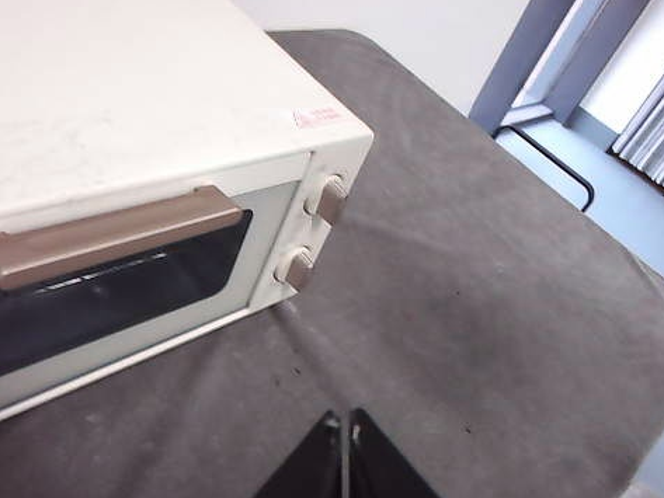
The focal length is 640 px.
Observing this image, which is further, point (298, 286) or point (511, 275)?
point (511, 275)

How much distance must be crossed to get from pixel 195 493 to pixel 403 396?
213mm

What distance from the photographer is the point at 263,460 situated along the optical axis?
47.4cm

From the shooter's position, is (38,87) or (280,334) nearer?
(38,87)

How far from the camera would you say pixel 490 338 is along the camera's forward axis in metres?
0.683

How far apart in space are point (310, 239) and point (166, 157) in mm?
181

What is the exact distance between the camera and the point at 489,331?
690 millimetres

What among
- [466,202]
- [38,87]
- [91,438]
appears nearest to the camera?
[38,87]

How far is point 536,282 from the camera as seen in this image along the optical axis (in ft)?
2.617

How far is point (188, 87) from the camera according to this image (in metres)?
0.419

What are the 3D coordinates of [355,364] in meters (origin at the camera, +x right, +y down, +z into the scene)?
(0.022, 0.106, 0.582)

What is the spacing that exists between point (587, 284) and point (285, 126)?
22.37 inches

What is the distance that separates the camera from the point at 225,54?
47.1cm

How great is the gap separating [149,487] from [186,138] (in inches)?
9.23

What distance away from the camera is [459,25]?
145.6 cm

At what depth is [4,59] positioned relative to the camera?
0.368m

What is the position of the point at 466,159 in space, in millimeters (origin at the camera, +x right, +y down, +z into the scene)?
(206, -137, 977)

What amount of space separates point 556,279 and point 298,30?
59.5cm

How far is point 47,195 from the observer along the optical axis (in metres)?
0.304

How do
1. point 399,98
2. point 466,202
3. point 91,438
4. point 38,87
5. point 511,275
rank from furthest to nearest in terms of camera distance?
point 399,98, point 466,202, point 511,275, point 91,438, point 38,87

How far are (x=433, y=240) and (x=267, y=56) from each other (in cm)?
36.3

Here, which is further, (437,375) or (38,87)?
(437,375)

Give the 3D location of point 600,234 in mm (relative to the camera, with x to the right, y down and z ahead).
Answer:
(404, -21, 956)
